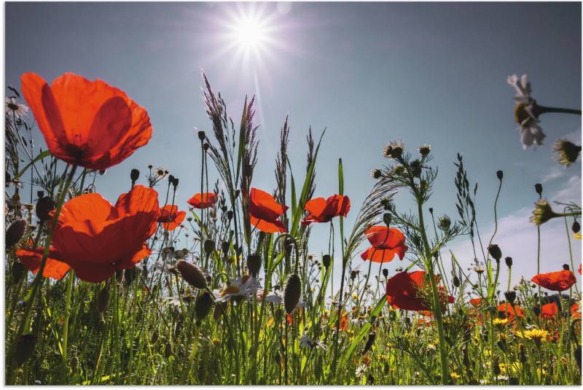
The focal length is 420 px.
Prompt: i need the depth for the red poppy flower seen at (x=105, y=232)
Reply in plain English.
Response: The red poppy flower seen at (x=105, y=232) appears at a camera distance of 23.1 centimeters.

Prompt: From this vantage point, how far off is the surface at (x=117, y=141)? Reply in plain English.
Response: From the viewpoint of this photo, the surface at (x=117, y=141) is 22.3 centimeters away.

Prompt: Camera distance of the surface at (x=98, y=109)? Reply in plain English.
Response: Relative to the camera, the surface at (x=98, y=109) sits at a depth of 22.0 centimeters.

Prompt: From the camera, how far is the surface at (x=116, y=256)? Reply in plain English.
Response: The range from the camera to the surface at (x=116, y=256) is 24.3 centimeters.

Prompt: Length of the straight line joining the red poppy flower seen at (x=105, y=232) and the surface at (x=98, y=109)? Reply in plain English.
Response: As the crow flies, the red poppy flower seen at (x=105, y=232) to the surface at (x=98, y=109) is 6.5 centimeters.

